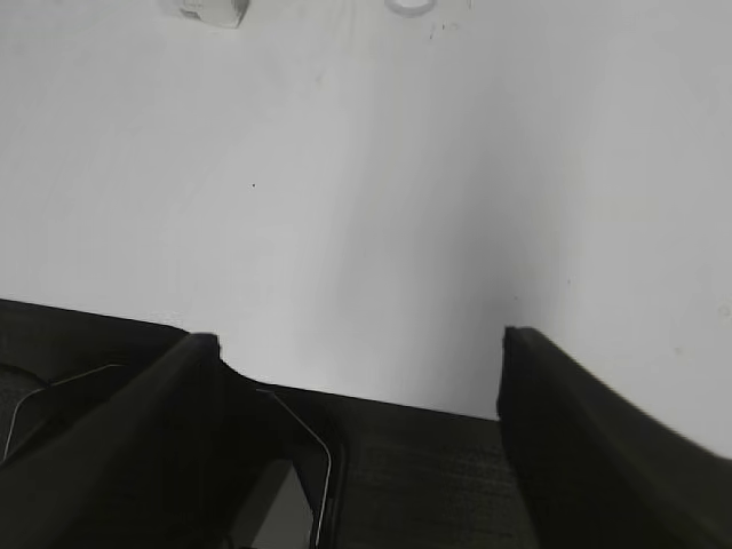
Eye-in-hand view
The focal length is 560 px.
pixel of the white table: (378, 193)
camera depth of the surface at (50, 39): 352 mm
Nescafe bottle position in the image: no Nescafe bottle in this image
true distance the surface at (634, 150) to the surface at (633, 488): 314 mm
